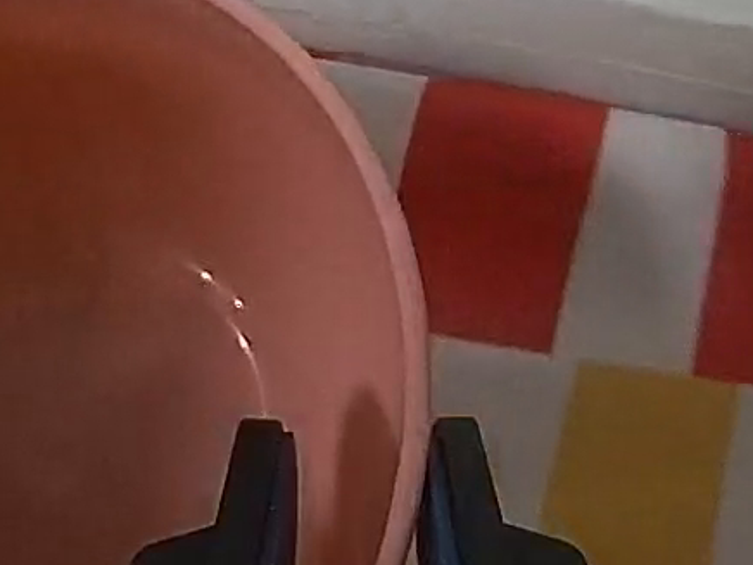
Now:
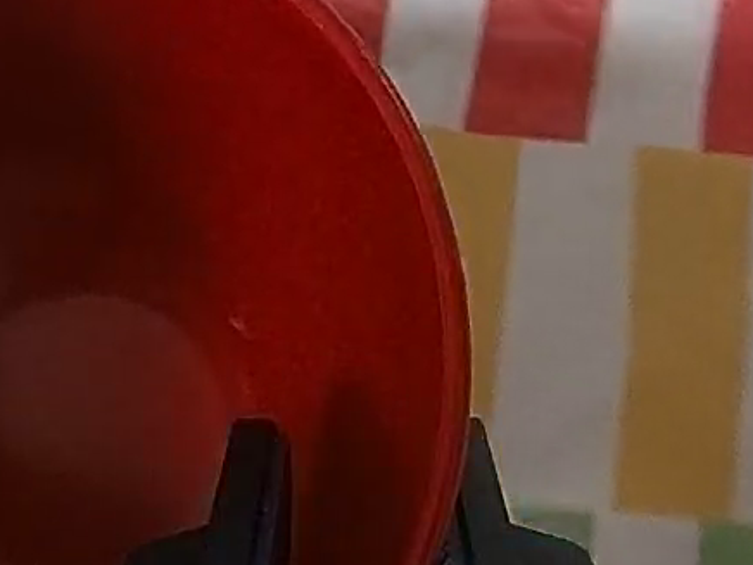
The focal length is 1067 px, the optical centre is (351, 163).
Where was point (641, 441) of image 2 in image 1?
out of view
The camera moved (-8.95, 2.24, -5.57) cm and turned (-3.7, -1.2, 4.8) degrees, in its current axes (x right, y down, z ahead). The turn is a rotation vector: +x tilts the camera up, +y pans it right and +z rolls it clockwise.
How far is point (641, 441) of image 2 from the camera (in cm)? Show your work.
Same point in image 1: out of view, so can't triangulate
Estimated depth ≈ 24.9 cm
